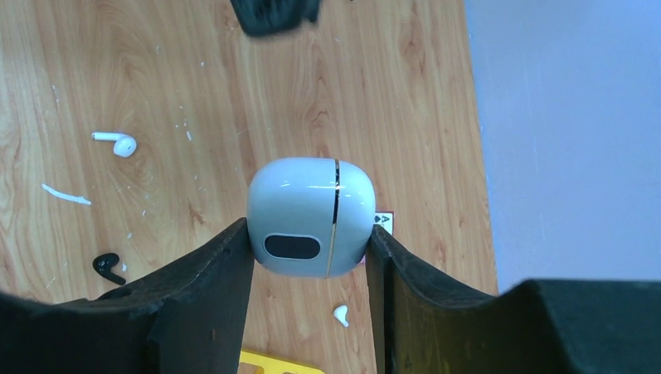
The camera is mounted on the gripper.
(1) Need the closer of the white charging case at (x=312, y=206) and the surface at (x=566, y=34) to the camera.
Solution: the white charging case at (x=312, y=206)
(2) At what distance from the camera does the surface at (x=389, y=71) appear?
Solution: around 48.9 centimetres
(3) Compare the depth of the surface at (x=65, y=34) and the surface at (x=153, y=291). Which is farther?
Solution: the surface at (x=65, y=34)
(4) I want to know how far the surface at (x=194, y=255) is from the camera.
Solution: around 10.2 centimetres
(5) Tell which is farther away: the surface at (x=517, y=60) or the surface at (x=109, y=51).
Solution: the surface at (x=517, y=60)
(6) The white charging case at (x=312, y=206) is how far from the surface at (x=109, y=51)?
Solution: around 27.6 centimetres
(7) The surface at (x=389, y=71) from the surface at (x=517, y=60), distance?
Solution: around 22.6 centimetres
